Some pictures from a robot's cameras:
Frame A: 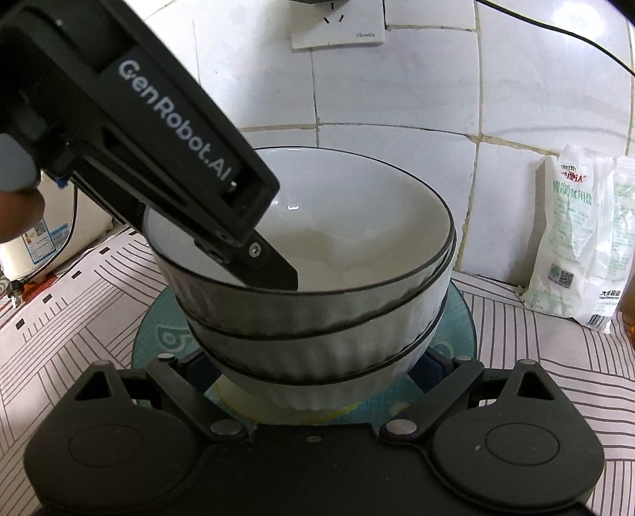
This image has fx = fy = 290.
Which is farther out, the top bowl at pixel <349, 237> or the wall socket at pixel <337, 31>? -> the wall socket
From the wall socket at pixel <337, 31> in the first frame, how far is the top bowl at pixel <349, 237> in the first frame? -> 201mm
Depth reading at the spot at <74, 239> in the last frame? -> 346mm
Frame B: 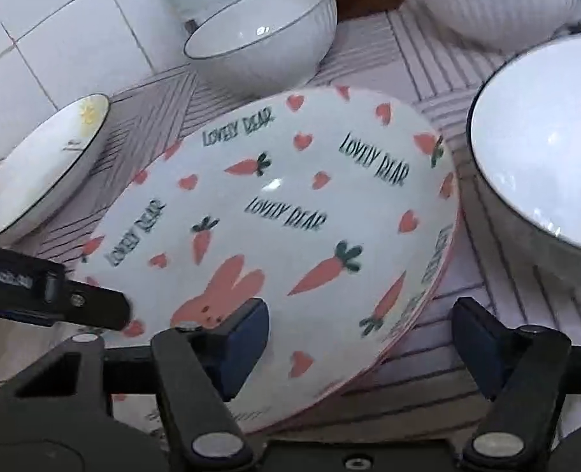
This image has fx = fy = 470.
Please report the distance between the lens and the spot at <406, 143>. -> 208mm
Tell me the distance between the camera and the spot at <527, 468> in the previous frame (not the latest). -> 36mm
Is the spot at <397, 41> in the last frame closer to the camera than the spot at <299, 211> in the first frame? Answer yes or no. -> no
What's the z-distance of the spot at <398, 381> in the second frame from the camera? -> 160mm
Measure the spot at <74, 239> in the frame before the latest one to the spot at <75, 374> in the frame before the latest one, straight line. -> 275mm
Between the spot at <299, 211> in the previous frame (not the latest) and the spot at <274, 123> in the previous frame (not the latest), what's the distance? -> 183mm
